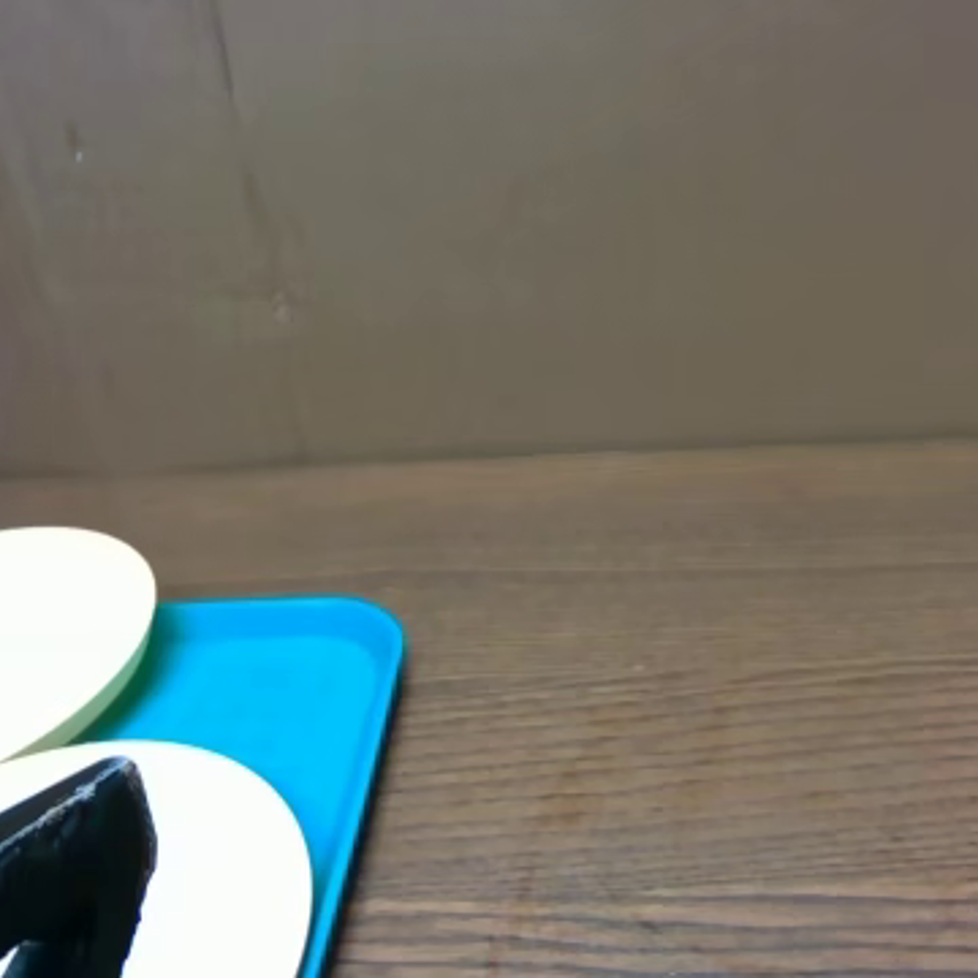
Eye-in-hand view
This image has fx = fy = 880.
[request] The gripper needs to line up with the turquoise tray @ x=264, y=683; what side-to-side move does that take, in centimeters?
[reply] left: 14.1
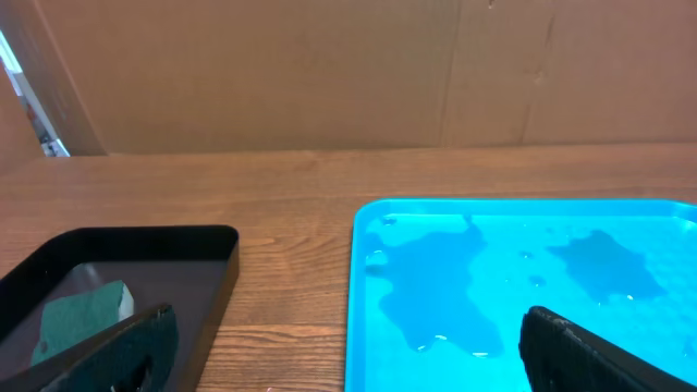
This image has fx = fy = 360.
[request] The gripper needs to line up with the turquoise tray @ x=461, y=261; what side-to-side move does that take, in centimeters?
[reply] right: 11.1
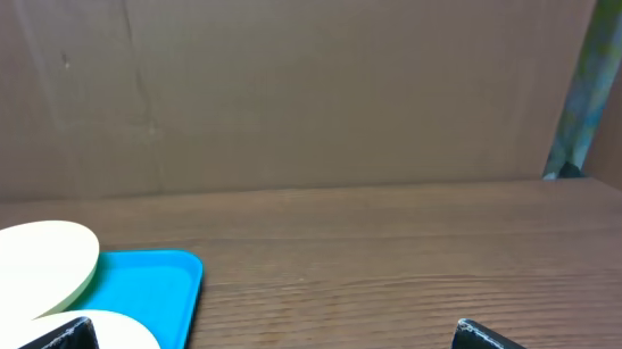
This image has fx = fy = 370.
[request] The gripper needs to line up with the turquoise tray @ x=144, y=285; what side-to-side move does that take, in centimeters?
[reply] left: 14.1
